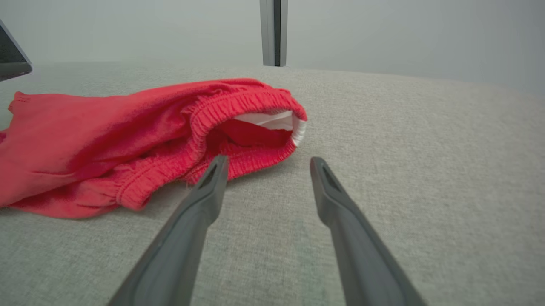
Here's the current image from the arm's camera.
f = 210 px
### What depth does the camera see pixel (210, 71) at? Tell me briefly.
From where the picture was taken, pixel (210, 71) is about 0.320 m away.

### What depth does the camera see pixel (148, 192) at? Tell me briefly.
From where the picture was taken, pixel (148, 192) is about 0.127 m away.

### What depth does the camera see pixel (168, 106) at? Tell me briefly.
From where the picture was taken, pixel (168, 106) is about 0.127 m away.

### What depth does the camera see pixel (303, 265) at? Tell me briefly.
From where the picture was taken, pixel (303, 265) is about 0.114 m away.

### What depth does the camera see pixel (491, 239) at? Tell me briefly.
From where the picture was taken, pixel (491, 239) is about 0.120 m away.

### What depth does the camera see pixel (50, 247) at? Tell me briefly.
From where the picture was taken, pixel (50, 247) is about 0.124 m away.

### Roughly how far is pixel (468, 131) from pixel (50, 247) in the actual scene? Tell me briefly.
The 3D distance between pixel (468, 131) and pixel (50, 247) comes to 0.346 m.

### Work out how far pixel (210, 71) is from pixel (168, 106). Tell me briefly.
The estimated distance from pixel (168, 106) to pixel (210, 71) is 0.217 m.

